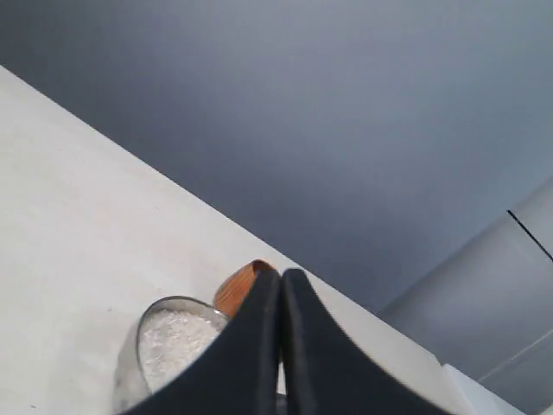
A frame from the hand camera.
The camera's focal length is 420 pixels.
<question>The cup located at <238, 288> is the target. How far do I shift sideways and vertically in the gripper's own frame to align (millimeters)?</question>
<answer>To line the gripper up with the cup located at <238, 288> in its own frame, it should move 45 millimeters to the left and 209 millimeters down.</answer>
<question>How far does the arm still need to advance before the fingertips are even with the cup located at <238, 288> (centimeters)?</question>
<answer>About 32.0 centimeters.</answer>
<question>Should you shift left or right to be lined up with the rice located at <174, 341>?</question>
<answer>My answer: left.</answer>
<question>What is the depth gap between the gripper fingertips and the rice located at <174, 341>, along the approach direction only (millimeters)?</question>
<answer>196 millimeters from the fingertips.</answer>
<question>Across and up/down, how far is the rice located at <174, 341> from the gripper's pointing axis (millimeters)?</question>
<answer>Move the gripper 88 millimeters to the left and 180 millimeters down.</answer>
